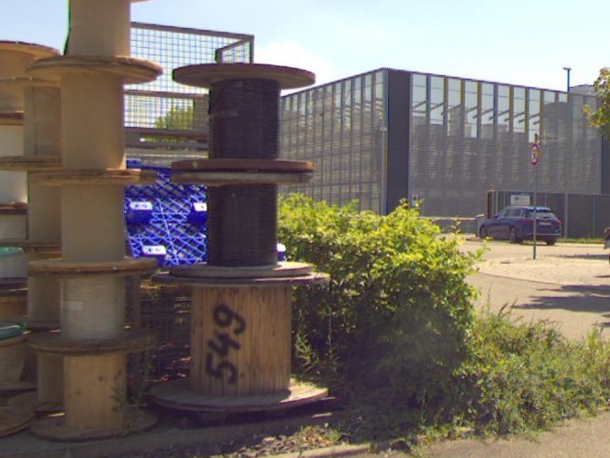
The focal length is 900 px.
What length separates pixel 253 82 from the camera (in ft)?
20.3

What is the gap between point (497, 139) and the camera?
53.8 m

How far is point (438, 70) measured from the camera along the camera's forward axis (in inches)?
2040

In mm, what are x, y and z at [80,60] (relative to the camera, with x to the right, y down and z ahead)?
(-1351, -992, 5675)

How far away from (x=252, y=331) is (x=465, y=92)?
48298 mm

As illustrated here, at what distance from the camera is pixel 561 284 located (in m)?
15.9

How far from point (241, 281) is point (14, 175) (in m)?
2.51

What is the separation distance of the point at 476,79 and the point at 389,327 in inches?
1907

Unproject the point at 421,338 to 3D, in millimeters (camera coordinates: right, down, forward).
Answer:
(824, 733, 6234)

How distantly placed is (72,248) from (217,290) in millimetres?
969

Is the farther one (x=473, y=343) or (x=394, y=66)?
(x=394, y=66)

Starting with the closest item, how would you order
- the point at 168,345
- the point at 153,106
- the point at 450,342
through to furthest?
1. the point at 450,342
2. the point at 168,345
3. the point at 153,106

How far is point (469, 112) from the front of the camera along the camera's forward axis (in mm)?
52947

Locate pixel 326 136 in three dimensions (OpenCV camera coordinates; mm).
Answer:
(1493, -5608, 56920)

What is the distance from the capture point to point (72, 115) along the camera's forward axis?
589cm

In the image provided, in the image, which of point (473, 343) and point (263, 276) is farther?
point (473, 343)

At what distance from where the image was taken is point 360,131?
2082 inches

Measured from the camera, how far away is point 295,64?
19.9 feet

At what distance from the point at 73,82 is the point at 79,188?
641 mm

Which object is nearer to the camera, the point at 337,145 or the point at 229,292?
the point at 229,292

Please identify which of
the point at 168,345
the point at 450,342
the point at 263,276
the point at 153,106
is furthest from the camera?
the point at 153,106

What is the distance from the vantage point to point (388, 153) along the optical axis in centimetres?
5048

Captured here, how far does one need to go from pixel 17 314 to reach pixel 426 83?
46.1 m
